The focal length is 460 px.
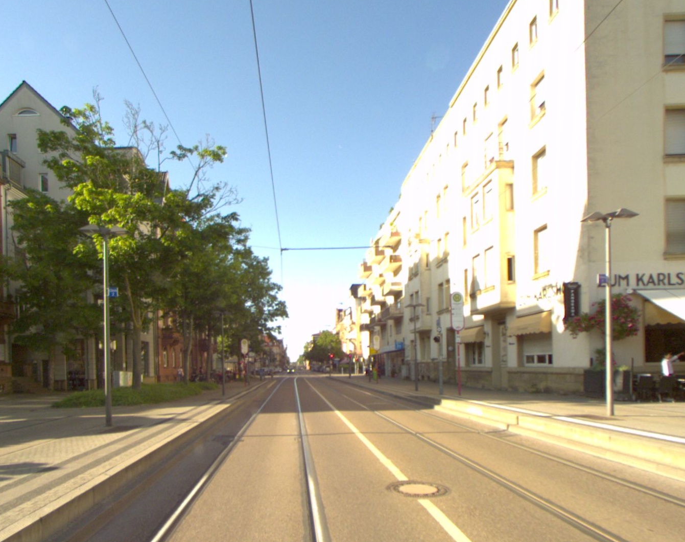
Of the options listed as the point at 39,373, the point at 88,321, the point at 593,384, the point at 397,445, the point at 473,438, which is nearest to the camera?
the point at 397,445

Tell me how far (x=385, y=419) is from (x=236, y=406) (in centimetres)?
578

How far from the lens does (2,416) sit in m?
14.0

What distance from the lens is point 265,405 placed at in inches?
761

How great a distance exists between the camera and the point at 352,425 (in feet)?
40.1

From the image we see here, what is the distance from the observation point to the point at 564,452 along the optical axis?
8085 mm

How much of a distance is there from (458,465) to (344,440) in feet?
9.92

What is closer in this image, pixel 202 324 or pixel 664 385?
pixel 664 385

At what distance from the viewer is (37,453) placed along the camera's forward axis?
23.5ft

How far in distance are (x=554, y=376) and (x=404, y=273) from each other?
3191 centimetres

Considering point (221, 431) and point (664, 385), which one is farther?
point (664, 385)

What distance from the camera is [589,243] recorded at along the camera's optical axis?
18.5 metres

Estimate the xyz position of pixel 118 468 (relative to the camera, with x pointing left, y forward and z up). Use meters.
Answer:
(3.06, 5.65, -2.63)

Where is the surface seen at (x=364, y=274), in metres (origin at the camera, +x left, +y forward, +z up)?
(-2.99, 71.98, -0.80)

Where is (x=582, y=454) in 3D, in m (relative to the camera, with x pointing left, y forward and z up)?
(-3.94, 7.71, -3.03)

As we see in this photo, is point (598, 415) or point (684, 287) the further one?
point (684, 287)

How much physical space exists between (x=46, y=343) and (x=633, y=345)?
29.1 meters

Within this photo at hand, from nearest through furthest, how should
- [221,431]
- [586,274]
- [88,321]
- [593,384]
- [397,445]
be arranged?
[397,445], [221,431], [593,384], [586,274], [88,321]

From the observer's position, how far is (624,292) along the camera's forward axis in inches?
718

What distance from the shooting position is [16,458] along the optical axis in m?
6.81

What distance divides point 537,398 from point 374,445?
1200cm

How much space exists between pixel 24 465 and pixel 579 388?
1827 centimetres

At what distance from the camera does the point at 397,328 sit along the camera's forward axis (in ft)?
178
